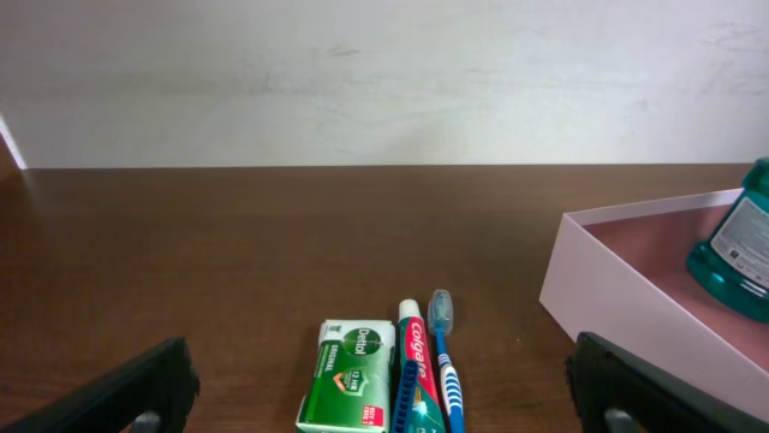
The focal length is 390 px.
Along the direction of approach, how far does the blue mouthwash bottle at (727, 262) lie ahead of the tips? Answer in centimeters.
20.6 cm.

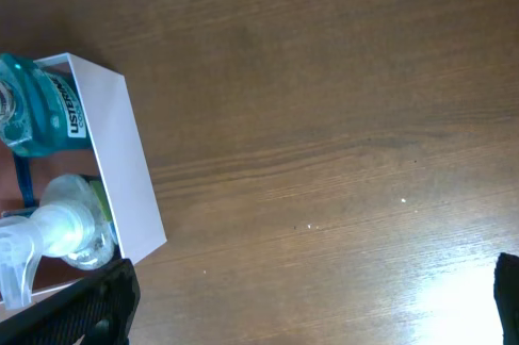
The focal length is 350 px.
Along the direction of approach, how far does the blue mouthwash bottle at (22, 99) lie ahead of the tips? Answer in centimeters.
16.5 cm.

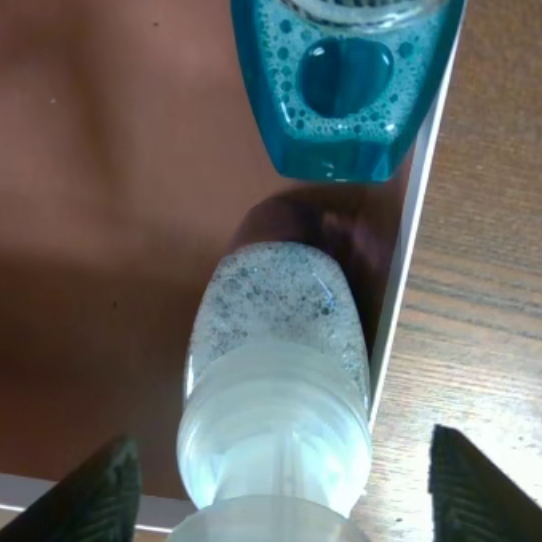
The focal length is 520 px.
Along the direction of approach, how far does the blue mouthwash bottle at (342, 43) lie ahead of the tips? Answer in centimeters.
1.3 cm.

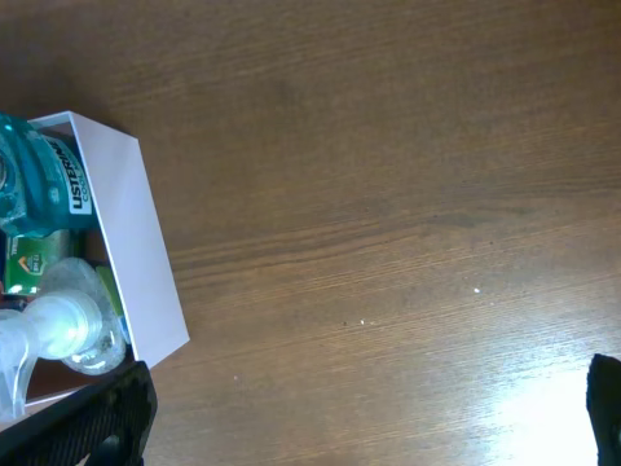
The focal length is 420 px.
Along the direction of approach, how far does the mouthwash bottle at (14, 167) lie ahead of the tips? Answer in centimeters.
16.5 cm.

